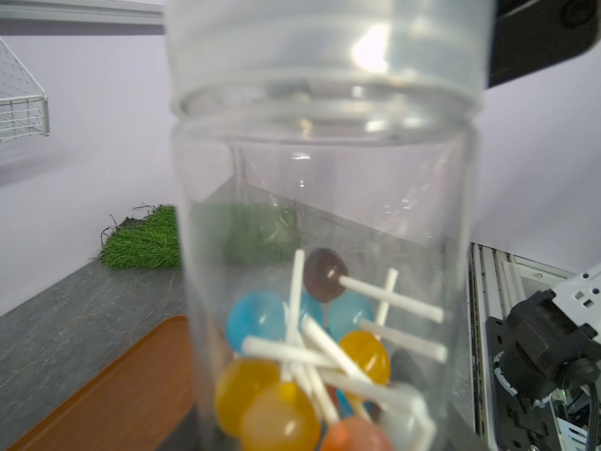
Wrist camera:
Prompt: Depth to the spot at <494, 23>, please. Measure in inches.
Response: Approximately 2.5 in

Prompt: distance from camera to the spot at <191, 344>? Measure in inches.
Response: Approximately 15.1 in

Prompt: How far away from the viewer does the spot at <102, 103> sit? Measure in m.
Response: Approximately 0.500 m

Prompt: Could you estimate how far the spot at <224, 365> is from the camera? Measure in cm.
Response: Approximately 29.8 cm

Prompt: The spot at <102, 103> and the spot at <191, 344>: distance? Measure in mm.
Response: Approximately 453 mm

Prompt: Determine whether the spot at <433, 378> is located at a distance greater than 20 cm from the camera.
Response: Yes

